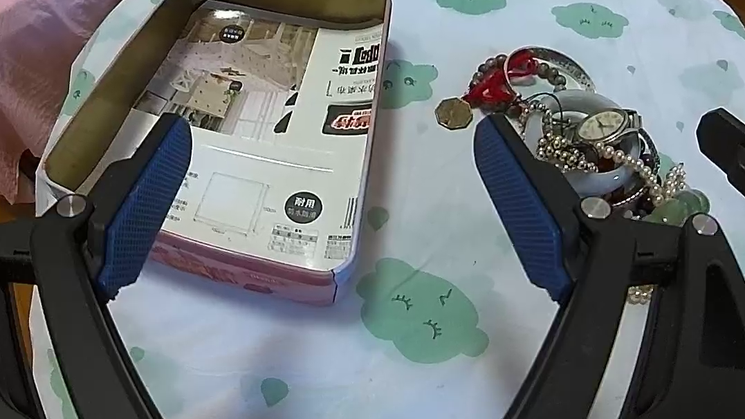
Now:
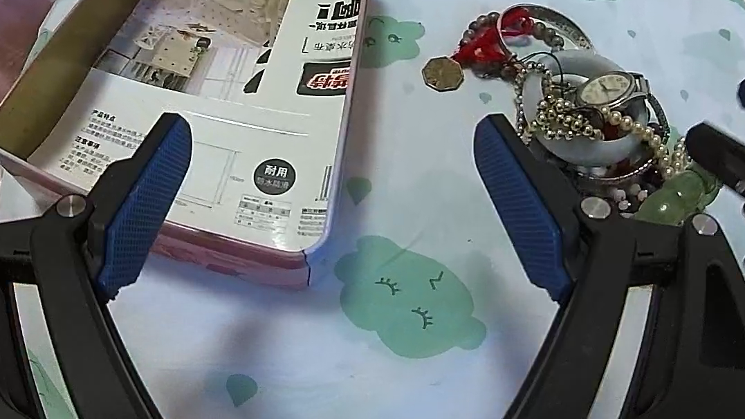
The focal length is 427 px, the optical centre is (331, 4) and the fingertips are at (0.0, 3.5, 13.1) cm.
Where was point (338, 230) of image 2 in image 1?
[361, 254]
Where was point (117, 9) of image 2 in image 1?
[152, 53]
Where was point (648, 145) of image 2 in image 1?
[639, 175]
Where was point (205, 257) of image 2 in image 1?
[243, 277]
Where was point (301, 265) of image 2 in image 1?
[327, 282]
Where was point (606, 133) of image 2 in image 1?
[600, 166]
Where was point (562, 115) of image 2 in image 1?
[559, 151]
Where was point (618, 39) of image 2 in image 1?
[618, 75]
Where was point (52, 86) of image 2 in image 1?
[98, 125]
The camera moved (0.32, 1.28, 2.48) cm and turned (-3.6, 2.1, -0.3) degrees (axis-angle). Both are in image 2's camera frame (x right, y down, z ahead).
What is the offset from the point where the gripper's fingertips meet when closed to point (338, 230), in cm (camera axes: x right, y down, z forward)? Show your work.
In image 1: (361, 254)
Lens distortion: too large to triangulate
Depth ≈ 16.6 cm
Right of the camera ≈ 0.3 cm
Down from the camera ≈ 9.8 cm
Offset = (right, down, depth) - fingertips = (0.3, 9.8, 16.6) - (0.0, 3.5, 13.1) = (0.3, 6.3, 3.5) cm
Between the fingers? no
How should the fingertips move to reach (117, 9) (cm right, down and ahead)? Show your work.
In image 1: (152, 53)
Lens distortion: too large to triangulate
Depth ≈ 24.0 cm
Right of the camera ≈ -13.2 cm
Down from the camera ≈ 0.3 cm
Offset = (right, down, depth) - fingertips = (-13.2, 0.3, 24.0) - (0.0, 3.5, 13.1) = (-13.2, -3.2, 10.9) cm
Between the fingers? no
